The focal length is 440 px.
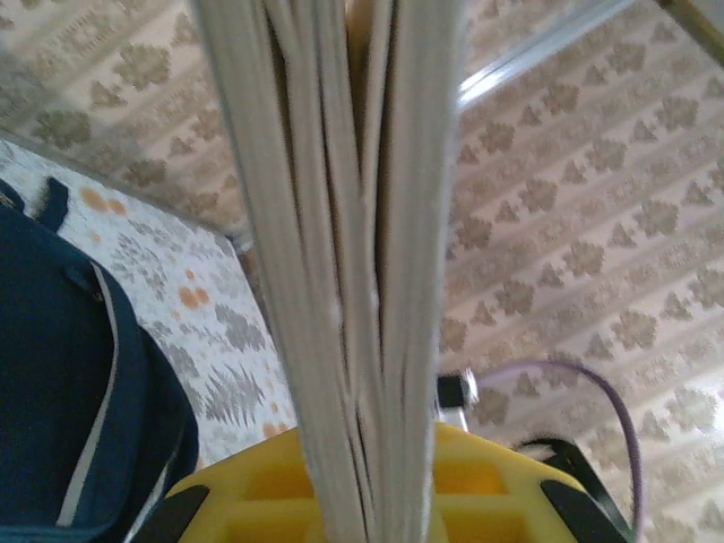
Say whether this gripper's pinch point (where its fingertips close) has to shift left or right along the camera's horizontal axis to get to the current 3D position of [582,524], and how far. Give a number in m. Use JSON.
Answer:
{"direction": "right", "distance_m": 0.025}

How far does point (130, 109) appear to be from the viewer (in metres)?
0.584

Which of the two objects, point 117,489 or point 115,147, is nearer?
point 117,489

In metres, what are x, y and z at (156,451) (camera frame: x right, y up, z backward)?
(-0.165, -0.142, -0.345)

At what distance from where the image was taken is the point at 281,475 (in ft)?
0.233

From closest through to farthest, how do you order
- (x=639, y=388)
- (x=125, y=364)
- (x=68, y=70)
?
(x=125, y=364)
(x=68, y=70)
(x=639, y=388)

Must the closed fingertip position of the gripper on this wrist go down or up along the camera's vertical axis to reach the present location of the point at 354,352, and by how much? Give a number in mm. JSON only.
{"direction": "up", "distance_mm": 25}

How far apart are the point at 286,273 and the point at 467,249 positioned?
0.805m

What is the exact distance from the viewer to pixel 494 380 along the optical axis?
0.771 metres

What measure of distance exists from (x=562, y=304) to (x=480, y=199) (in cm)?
24.4

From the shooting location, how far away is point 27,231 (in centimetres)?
34.5

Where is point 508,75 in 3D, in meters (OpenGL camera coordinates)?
(0.280, 0.386, -0.859)

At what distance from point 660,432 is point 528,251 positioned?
35.3 cm

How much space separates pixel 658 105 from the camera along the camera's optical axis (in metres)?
0.781

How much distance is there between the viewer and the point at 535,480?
63mm

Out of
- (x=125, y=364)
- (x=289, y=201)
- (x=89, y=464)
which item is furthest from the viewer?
(x=125, y=364)

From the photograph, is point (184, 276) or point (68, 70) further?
point (184, 276)

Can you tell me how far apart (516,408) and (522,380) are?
49 millimetres

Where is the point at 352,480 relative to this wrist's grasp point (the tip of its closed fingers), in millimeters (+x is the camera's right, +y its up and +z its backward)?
(-4, 8, 38)

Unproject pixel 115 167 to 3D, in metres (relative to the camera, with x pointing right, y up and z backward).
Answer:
(-0.375, 0.156, -0.655)

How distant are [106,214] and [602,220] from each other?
0.787m

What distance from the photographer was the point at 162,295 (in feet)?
1.981

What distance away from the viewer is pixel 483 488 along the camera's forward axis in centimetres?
7.0

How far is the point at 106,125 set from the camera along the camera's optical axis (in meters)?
0.586

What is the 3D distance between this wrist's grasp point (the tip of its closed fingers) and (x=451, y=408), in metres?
0.197

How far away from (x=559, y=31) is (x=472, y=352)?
0.635 meters

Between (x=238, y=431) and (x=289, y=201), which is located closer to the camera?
(x=289, y=201)
